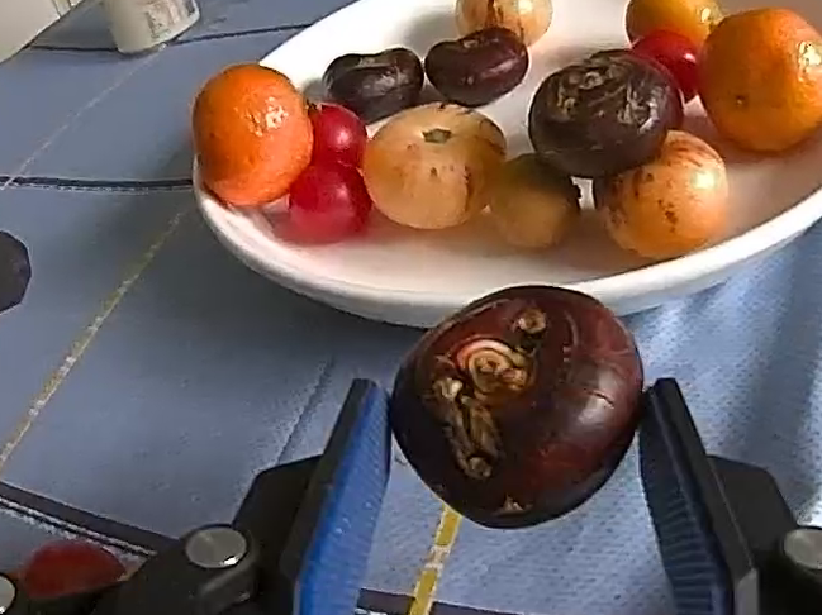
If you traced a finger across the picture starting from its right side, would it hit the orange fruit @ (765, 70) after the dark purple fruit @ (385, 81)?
no
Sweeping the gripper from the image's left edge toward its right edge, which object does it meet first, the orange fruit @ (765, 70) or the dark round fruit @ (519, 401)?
the dark round fruit
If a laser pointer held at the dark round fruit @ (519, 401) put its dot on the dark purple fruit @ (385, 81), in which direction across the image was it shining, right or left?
left
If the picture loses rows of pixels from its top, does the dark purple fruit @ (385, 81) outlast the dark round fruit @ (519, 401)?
no
